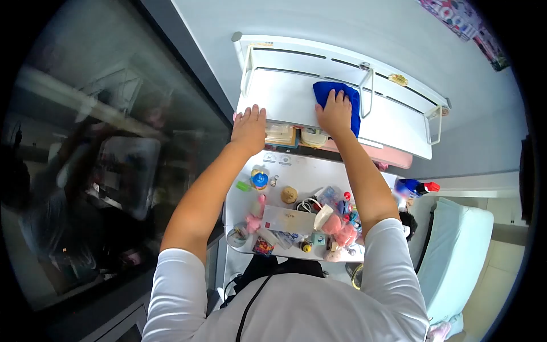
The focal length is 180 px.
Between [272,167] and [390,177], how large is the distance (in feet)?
1.917

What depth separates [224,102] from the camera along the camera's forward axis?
0.890 m

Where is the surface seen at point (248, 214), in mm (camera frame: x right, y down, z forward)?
(-68, 137, 673)

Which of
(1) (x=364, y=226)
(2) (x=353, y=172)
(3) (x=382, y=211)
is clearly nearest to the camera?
(3) (x=382, y=211)

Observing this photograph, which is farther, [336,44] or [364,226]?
[336,44]

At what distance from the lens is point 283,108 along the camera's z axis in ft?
1.730

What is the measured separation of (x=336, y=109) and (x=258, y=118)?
0.751ft

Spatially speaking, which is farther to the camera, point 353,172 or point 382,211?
point 353,172

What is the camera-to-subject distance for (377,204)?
0.305m

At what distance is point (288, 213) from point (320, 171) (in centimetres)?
23.5

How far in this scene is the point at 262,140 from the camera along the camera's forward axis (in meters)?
0.454

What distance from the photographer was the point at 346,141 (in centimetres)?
37.6

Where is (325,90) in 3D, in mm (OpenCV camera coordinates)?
(188, -282, 485)

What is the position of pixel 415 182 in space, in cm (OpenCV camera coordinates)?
(65.9, 1.4, 56.6)

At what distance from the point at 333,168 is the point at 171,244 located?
2.179 ft

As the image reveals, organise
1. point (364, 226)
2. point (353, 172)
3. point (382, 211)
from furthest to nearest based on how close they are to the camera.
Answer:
point (353, 172) > point (364, 226) > point (382, 211)

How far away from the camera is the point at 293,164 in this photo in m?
0.733

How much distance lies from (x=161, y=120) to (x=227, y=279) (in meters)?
1.377

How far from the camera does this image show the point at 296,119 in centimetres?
52.7

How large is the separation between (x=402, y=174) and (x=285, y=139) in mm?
693

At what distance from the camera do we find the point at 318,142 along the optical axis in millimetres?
666

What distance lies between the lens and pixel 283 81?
526 mm
